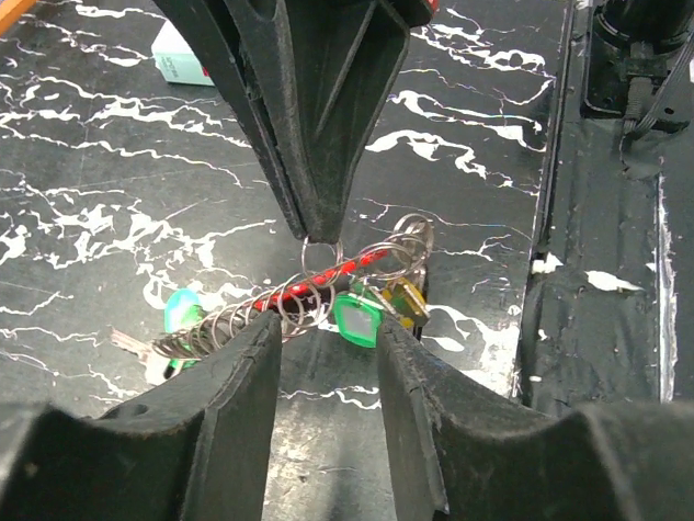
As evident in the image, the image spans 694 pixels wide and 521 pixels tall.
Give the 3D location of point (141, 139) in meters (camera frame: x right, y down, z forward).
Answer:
(-0.150, -0.088, 0.343)

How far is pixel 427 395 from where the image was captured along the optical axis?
0.081m

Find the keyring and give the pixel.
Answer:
(317, 284)

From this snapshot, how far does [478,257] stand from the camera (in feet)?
0.934

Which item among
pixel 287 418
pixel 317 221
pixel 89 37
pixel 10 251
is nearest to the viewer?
pixel 317 221

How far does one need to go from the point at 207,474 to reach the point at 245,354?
0.136ft

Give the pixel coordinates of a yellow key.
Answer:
(408, 301)

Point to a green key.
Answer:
(355,321)

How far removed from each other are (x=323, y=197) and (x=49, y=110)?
32.1 cm

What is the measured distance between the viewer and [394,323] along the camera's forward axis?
128 millimetres

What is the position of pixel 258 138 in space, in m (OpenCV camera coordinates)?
(-0.028, -0.039, 0.150)

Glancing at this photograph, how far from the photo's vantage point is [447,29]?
1.285ft

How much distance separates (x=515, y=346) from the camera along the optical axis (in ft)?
0.842

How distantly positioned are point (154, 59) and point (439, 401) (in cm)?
40.4

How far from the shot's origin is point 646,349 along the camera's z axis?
0.254 metres

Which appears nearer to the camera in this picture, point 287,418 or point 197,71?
point 287,418

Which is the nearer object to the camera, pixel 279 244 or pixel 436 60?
pixel 279 244

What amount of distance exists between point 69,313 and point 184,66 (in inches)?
7.85

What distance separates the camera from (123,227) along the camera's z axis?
0.304 metres

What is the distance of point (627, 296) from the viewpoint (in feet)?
0.887
